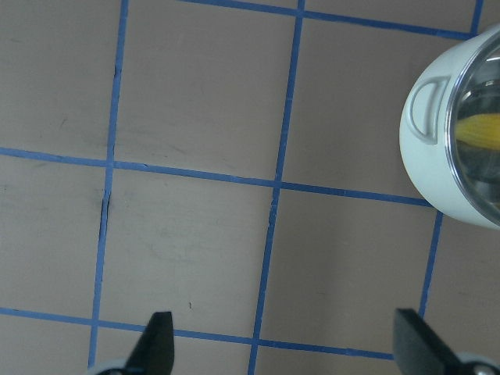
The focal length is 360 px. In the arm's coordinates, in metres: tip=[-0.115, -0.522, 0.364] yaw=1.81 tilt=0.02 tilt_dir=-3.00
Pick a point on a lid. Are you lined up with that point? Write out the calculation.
Lid: pixel (473, 113)
Spot straight below the gripper: (260, 208)
Error right in the image: about 0.266 m
Error up in the image: about 0.125 m
Image right, in the arm's axes = (cos(yaw), sin(yaw)) = (cos(1.81), sin(1.81)) = (-0.237, 0.972)
Image up, in the arm's axes = (-sin(yaw), cos(yaw)) = (-0.972, -0.237)
Move = error right * image right + error up * image up = 0.266 * (-0.237, 0.972) + 0.125 * (-0.972, -0.237) = (-0.185, 0.229) m
Goal = tip + move = (-0.115, -0.522) + (-0.185, 0.229) = (-0.300, -0.293) m
Length of the move = sqrt((-0.185)^2 + 0.229^2) = 0.294 m
Lined up (within 0.02 m)? 0.294 >= 0.02, so no
